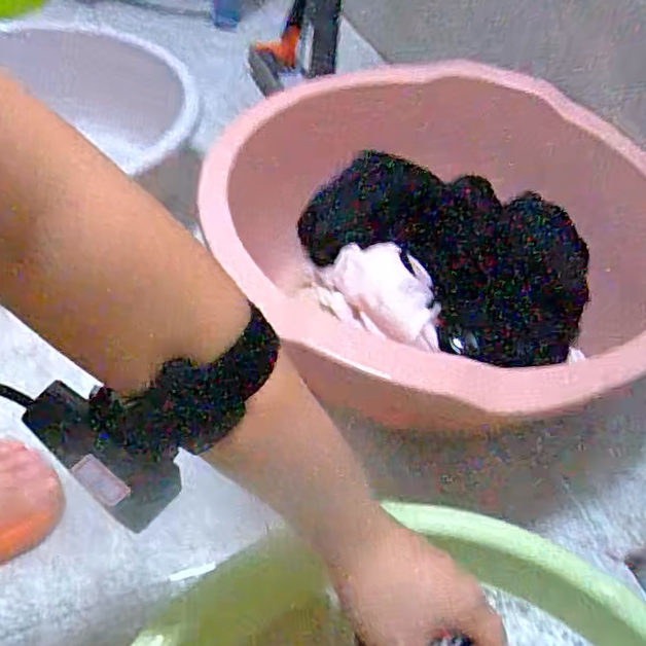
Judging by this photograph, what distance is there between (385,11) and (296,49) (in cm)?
14.6

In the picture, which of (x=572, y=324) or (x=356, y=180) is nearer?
(x=572, y=324)

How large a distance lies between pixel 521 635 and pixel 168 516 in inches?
10.90

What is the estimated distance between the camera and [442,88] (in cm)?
66.8

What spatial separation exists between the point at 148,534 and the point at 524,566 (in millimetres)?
285

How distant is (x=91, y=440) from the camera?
0.825ft

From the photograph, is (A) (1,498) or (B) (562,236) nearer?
(A) (1,498)

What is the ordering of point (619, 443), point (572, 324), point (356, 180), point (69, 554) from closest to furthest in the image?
point (69, 554)
point (619, 443)
point (572, 324)
point (356, 180)

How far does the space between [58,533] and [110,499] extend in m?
0.27

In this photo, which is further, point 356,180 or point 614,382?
point 356,180

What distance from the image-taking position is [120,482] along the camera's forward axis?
255 mm

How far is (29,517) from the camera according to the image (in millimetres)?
483

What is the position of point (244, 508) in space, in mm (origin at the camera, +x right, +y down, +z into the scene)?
(-64, 152, 509)

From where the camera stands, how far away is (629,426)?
0.56 meters

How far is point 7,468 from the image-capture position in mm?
491

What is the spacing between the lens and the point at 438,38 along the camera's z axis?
989 mm

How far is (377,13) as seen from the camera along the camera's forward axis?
966mm

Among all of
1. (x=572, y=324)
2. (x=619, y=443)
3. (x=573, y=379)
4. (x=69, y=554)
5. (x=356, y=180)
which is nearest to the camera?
(x=573, y=379)

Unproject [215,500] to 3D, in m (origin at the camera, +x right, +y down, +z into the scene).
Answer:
(-0.088, 0.146, 0.511)

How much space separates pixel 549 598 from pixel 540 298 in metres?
0.35

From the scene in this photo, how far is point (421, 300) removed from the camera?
20.74 inches

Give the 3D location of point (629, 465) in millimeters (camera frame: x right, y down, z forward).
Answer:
(270, 126, 551)

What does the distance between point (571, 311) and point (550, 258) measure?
5.8 cm
